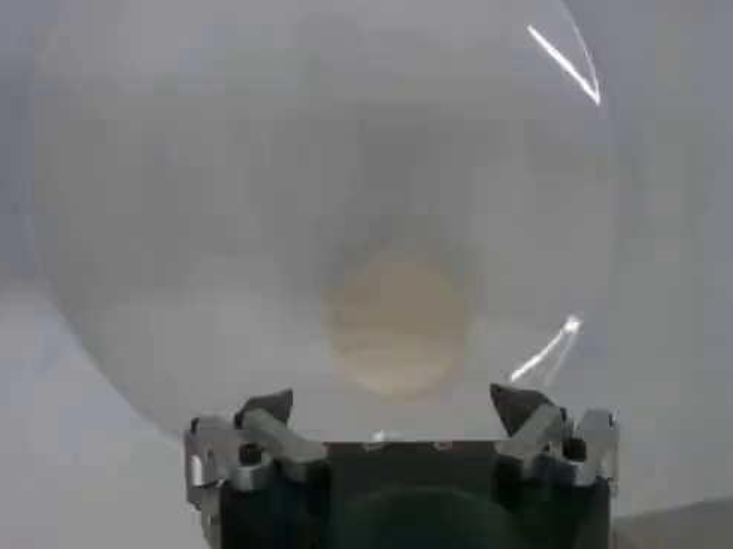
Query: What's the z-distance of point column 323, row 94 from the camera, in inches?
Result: Around 10.3 in.
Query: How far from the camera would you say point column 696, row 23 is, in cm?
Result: 32.6 cm.
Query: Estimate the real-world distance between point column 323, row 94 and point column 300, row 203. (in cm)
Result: It comes to 5.9 cm.
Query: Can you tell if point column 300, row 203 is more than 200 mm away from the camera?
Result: yes
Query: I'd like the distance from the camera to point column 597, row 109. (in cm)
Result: The camera is 29.1 cm from point column 597, row 109.
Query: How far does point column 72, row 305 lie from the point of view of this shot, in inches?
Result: That's 9.0 in.
